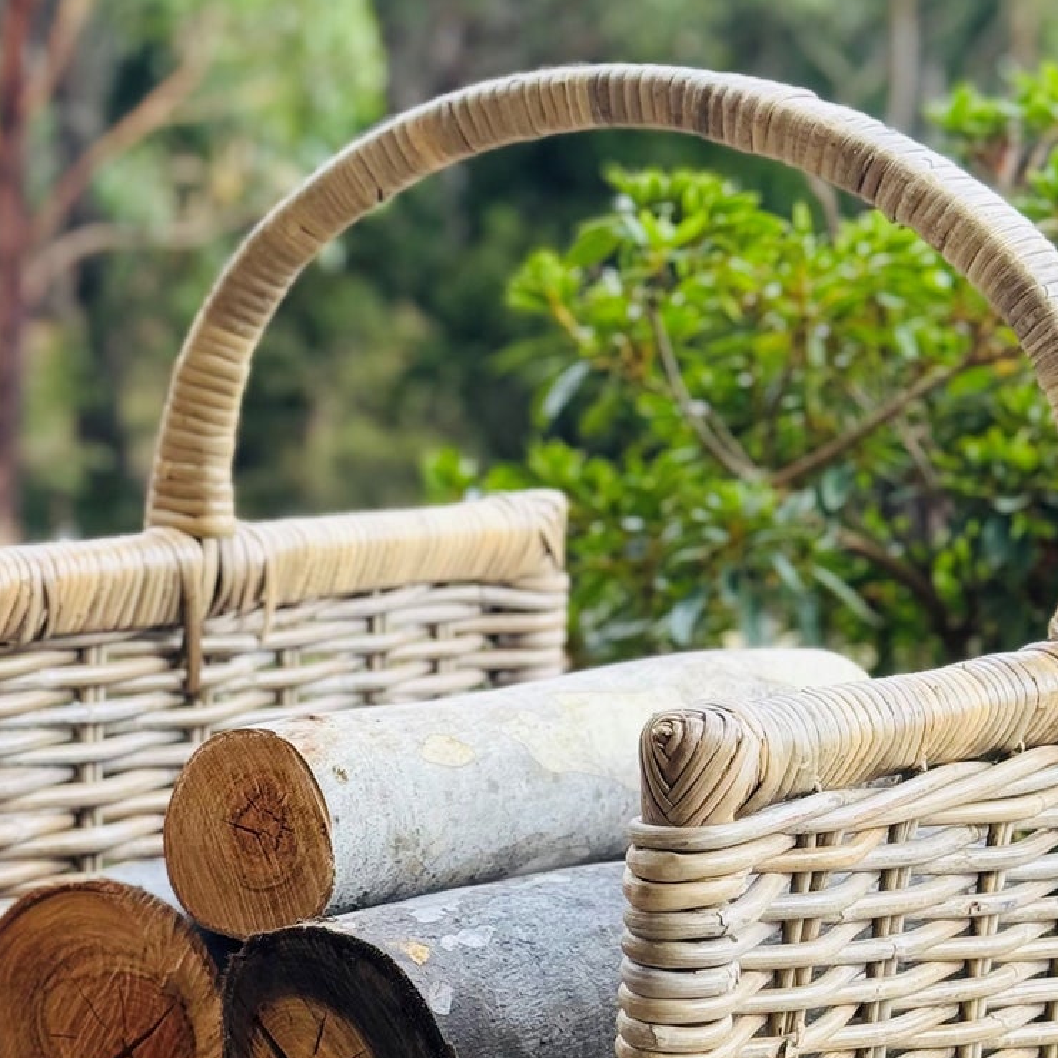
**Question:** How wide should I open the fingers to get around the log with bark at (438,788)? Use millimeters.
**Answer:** ~64 mm

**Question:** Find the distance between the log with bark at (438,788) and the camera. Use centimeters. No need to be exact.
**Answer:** ~146 cm

